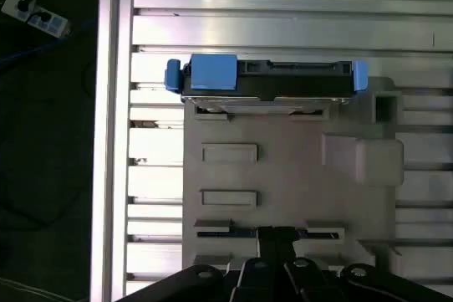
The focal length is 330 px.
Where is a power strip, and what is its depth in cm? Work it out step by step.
Location: (57, 27)
Endpoints: (5, 1), (68, 31)
Apparent size = sqrt((68 - 5)**2 + (31 - 1)**2) = 70 px
Real size ~ 23.4 cm
Distance from the camera = focal length * real size / apparent size = 330 * 23.4 / 70 = 110.3 cm
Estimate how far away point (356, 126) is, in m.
0.338
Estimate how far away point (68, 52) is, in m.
1.166
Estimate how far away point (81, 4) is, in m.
1.170
